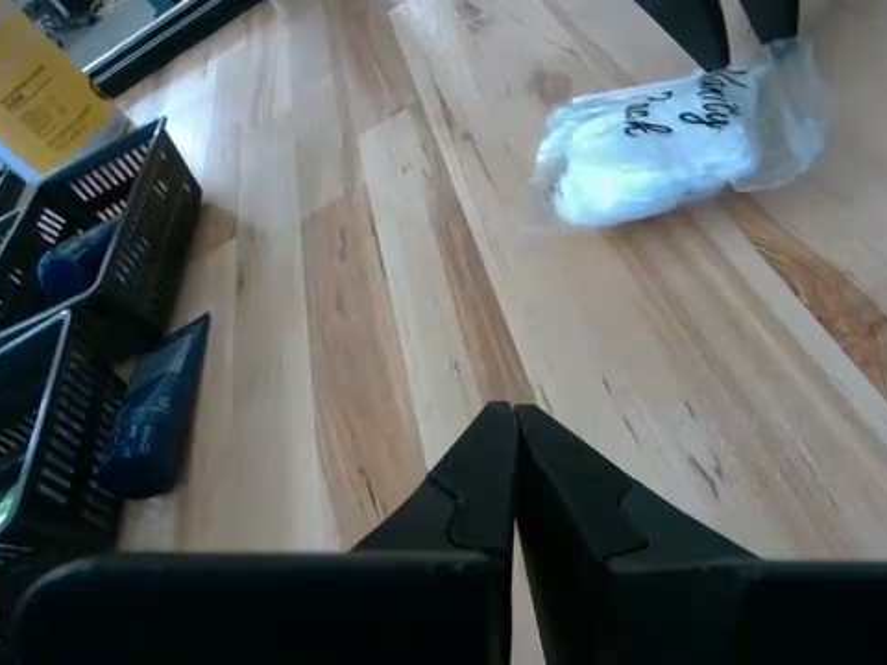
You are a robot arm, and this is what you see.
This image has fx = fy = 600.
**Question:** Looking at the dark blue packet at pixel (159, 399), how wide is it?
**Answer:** A grasp on the dark blue packet at pixel (159, 399) requires a jaw opening of about 3.3 cm.

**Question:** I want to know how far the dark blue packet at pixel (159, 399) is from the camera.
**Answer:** The range from the camera to the dark blue packet at pixel (159, 399) is 27.0 cm.

